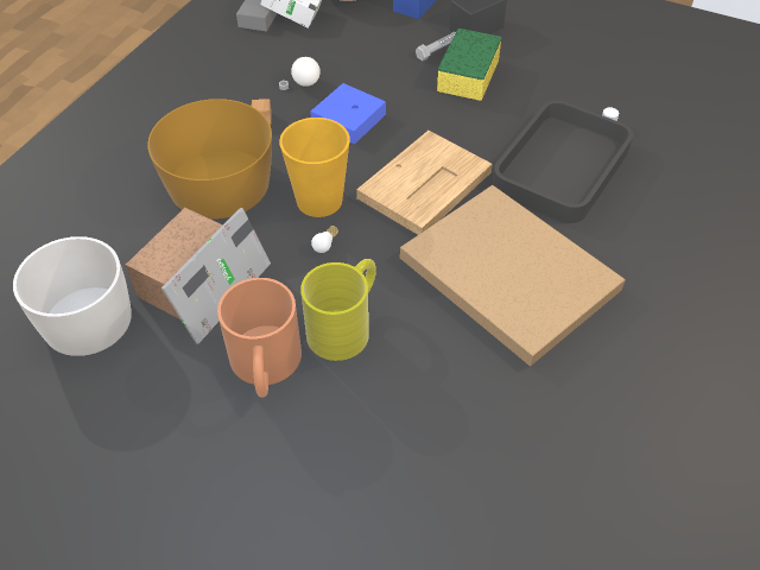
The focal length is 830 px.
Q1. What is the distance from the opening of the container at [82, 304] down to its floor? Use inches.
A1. 2.9

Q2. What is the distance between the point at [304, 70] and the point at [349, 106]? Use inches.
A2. 3.6

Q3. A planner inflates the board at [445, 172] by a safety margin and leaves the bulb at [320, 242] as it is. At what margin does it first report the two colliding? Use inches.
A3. 2.5

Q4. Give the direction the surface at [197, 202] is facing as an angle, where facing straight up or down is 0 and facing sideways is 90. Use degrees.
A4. 81

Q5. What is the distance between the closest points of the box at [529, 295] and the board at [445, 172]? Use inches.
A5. 0.3

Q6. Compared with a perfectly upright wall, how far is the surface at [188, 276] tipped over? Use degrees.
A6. 21

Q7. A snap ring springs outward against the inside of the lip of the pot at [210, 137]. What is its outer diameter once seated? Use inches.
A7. 5.6

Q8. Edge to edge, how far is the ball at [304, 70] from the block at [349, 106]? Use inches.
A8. 1.6

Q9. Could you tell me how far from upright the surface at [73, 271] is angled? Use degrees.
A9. 5

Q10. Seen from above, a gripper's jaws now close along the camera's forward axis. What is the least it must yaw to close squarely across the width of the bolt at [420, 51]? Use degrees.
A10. 40

